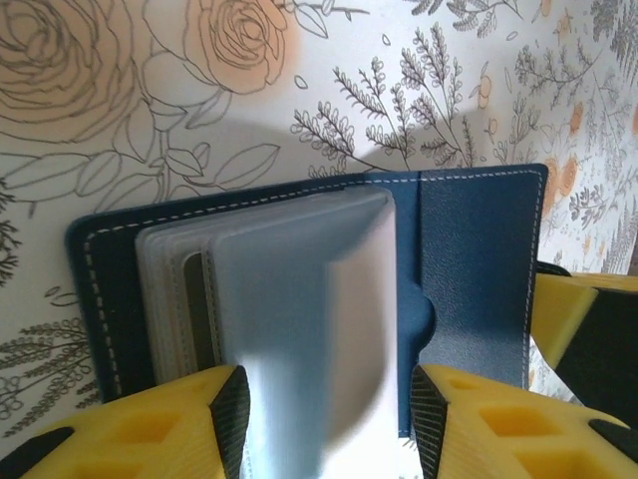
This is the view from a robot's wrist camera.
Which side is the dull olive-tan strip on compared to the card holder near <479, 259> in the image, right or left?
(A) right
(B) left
B
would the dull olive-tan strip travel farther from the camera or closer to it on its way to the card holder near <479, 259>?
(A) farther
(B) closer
A
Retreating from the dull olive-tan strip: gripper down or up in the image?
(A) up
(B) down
B
